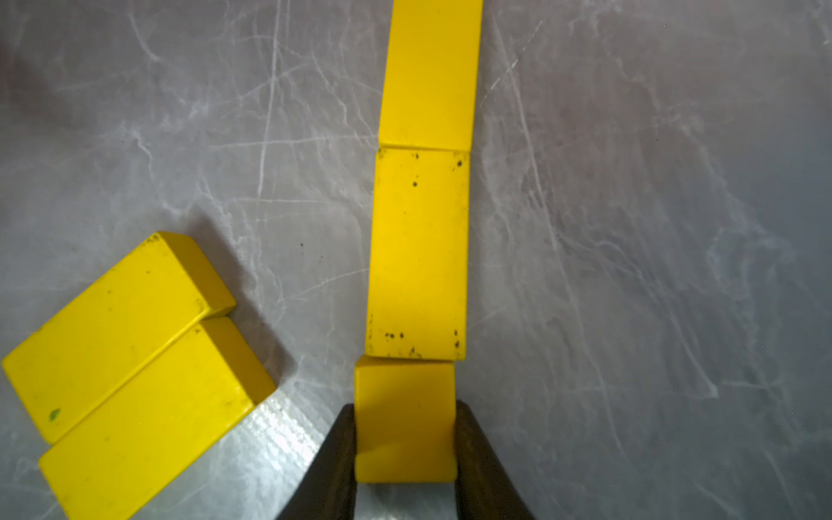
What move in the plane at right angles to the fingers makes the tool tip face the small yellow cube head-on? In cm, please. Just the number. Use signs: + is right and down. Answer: -0.1, -1.1
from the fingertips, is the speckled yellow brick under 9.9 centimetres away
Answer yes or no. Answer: yes
